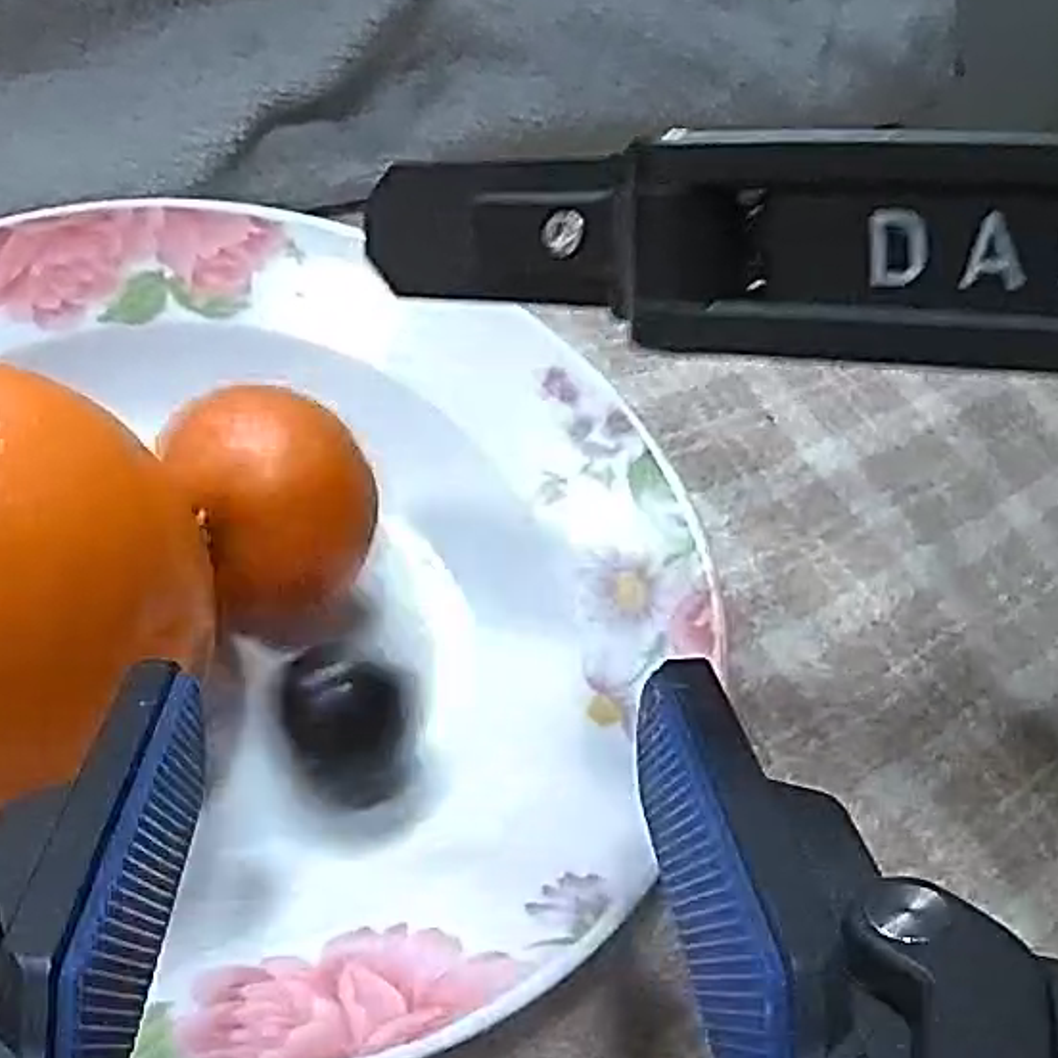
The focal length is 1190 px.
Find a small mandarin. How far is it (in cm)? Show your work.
Location: (275, 508)
Edges: (236, 383), (325, 620)
Span in the image = √((325 - 236)² + (620 - 383)²) = 253 px
Actual span ≈ 4.3 cm
Depth = focal length · actual span / span in the image = 1190 · 4.3 / 253 = 20.2 cm
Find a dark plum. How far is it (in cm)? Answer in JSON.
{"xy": [342, 715], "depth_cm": 18.1}
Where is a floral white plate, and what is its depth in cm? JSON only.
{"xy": [600, 457], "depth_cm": 22.7}
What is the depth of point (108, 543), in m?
0.15
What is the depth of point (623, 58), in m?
0.34
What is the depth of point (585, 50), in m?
0.33
